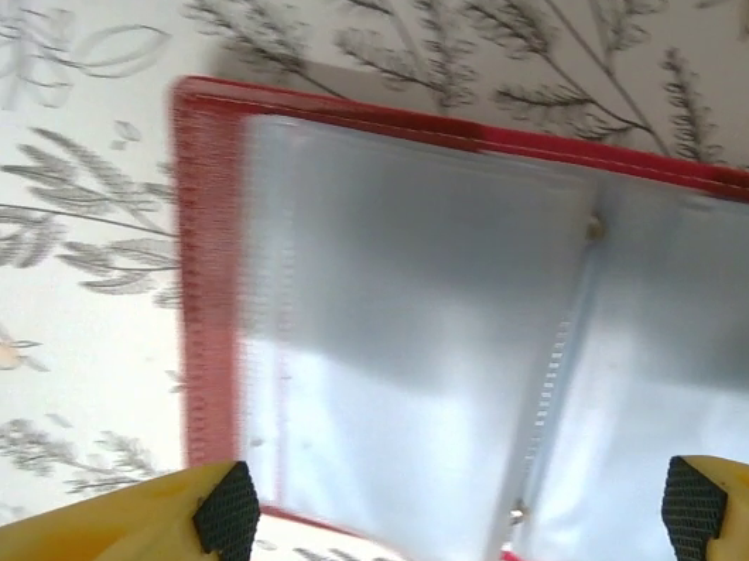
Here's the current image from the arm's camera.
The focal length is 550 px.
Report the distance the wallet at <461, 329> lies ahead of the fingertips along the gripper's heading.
2.6 centimetres
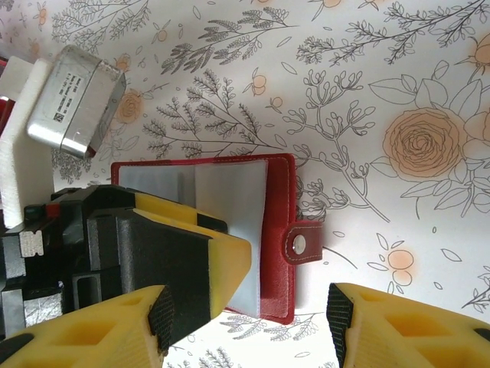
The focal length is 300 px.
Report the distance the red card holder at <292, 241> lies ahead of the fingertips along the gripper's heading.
6.2 centimetres
